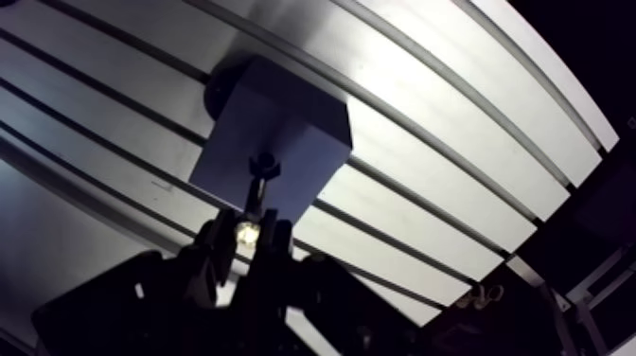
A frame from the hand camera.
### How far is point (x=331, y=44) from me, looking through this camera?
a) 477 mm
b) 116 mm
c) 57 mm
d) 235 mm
d

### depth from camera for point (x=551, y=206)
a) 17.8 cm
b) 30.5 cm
b

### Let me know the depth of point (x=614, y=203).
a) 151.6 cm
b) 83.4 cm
b

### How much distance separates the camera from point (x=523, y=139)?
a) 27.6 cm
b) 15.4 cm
a

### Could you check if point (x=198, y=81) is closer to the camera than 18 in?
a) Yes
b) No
a

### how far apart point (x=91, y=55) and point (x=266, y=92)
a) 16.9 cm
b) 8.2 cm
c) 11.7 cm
a

